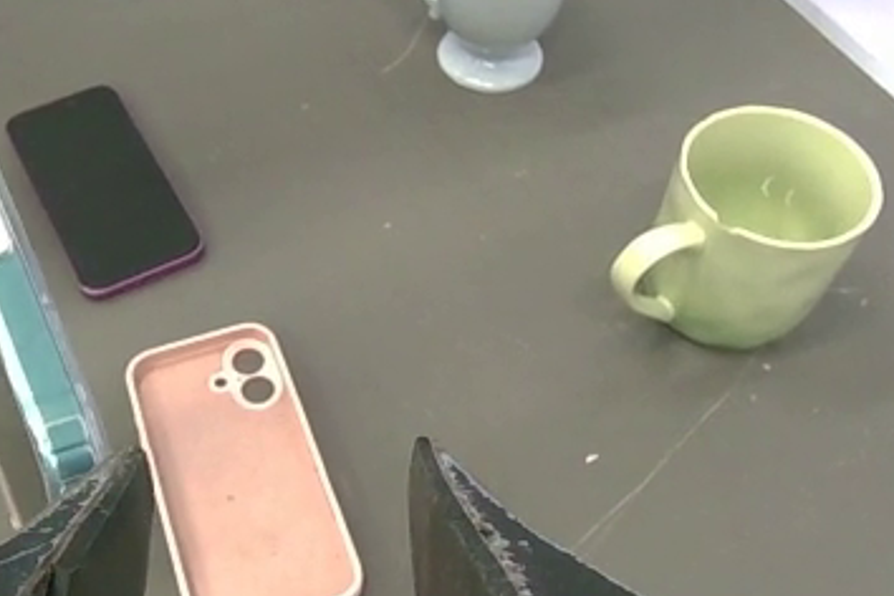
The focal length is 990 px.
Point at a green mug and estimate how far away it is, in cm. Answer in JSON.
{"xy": [774, 193], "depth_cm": 48.5}
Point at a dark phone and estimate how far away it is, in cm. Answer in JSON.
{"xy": [117, 215], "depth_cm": 54.1}
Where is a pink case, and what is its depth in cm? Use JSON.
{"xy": [263, 551], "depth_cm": 43.4}
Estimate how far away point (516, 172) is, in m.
0.564
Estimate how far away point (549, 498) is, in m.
0.449
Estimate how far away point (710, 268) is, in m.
0.445
